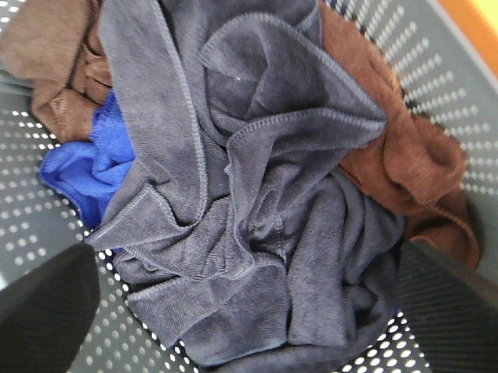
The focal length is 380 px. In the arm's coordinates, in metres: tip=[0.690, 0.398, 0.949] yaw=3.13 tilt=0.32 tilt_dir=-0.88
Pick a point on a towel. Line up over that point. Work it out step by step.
Towel: at (257, 210)
Going straight down, the gripper lands at: (290, 186)
Gap right in the image: about -0.023 m
Gap up in the image: about -0.017 m
Image right, in the arm's axes = (cos(yaw), sin(yaw)) = (cos(3.13), sin(3.13)) = (-1.000, 0.012)
Image up, in the arm's axes = (-sin(yaw), cos(yaw)) = (-0.012, -1.000)
Move = gap right * image right + gap up * image up = -0.023 * (-1.000, 0.012) + (-0.017) * (-0.012, -1.000) = (0.023, 0.017) m
Target = tip + move = (0.690, 0.398) + (0.023, 0.017) = (0.713, 0.415) m
Distance to move = sqrt(0.023^2 + 0.017^2) = 0.029 m
Lined up to begin with (within 0.02 m)? 0.029 >= 0.02, so no
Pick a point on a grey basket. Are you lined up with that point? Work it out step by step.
Grey basket: at (23, 218)
Going straight down, the gripper lands at: (290, 186)
Gap right in the image: about -0.169 m
Gap up in the image: about -0.020 m
Image right, in the arm's axes = (cos(yaw), sin(yaw)) = (cos(3.13), sin(3.13)) = (-1.000, 0.012)
Image up, in the arm's axes = (-sin(yaw), cos(yaw)) = (-0.012, -1.000)
Move = gap right * image right + gap up * image up = -0.169 * (-1.000, 0.012) + (-0.020) * (-0.012, -1.000) = (0.169, 0.018) m
Target = tip + move = (0.690, 0.398) + (0.169, 0.018) = (0.859, 0.416) m
Distance to move = sqrt(0.169^2 + 0.018^2) = 0.170 m
Lined up (within 0.02 m)? 0.170 >= 0.02, so no
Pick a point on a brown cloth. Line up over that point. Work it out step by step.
Brown cloth: at (389, 147)
Going straight down, the gripper lands at: (290, 186)
Gap right in the image: about 0.064 m
Gap up in the image: about 0.033 m
Image right, in the arm's axes = (cos(yaw), sin(yaw)) = (cos(3.13), sin(3.13)) = (-1.000, 0.012)
Image up, in the arm's axes = (-sin(yaw), cos(yaw)) = (-0.012, -1.000)
Move = gap right * image right + gap up * image up = 0.064 * (-1.000, 0.012) + 0.033 * (-0.012, -1.000) = (-0.064, -0.032) m
Target = tip + move = (0.690, 0.398) + (-0.064, -0.032) = (0.626, 0.366) m
Distance to move = sqrt((-0.064)^2 + (-0.032)^2) = 0.072 m
Lined up to begin with (within 0.02 m)? 0.072 >= 0.02, so no
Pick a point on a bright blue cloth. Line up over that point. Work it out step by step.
Bright blue cloth: at (86, 170)
Going straight down, the gripper lands at: (290, 186)
Gap right in the image: about -0.154 m
Gap up in the image: about 0.007 m
Image right, in the arm's axes = (cos(yaw), sin(yaw)) = (cos(3.13), sin(3.13)) = (-1.000, 0.012)
Image up, in the arm's axes = (-sin(yaw), cos(yaw)) = (-0.012, -1.000)
Move = gap right * image right + gap up * image up = -0.154 * (-1.000, 0.012) + 0.007 * (-0.012, -1.000) = (0.154, -0.009) m
Target = tip + move = (0.690, 0.398) + (0.154, -0.009) = (0.844, 0.389) m
Distance to move = sqrt(0.154^2 + (-0.009)^2) = 0.154 m
Lined up to begin with (within 0.02 m)? 0.154 >= 0.02, so no
